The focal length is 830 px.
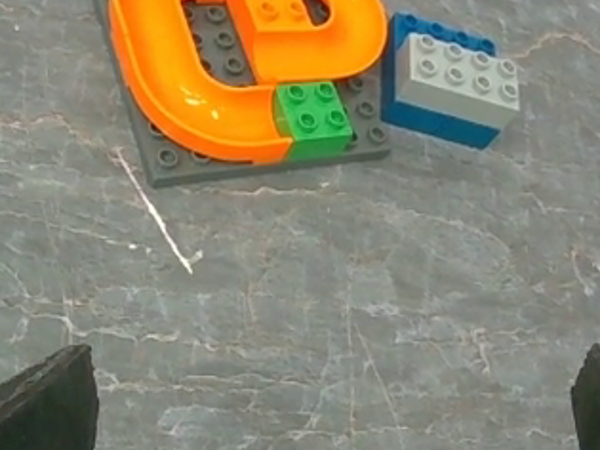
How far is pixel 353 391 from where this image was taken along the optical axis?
366 mm

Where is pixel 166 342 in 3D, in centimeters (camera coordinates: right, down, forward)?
(-5.6, 5.0, 34.9)

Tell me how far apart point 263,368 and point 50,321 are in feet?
0.297

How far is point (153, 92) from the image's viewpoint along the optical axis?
378mm

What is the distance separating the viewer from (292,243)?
39.2 cm

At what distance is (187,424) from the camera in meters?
0.335

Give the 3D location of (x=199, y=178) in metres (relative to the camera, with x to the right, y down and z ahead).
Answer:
(-0.046, -0.021, 0.388)

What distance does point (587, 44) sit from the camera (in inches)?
21.27

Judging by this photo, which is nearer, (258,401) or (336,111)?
(258,401)

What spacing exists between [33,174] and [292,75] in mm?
130

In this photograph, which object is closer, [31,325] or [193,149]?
[31,325]

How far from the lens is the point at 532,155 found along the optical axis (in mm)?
475

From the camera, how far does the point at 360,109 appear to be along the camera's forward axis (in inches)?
16.85

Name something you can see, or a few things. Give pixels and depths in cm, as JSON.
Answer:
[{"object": "blue-grey brick", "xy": [452, 81], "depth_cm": 42.1}]

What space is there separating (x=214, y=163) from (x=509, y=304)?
0.545 ft

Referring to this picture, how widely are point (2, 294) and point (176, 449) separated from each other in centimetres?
9.3

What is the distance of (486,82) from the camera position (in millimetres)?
429

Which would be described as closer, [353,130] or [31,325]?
[31,325]
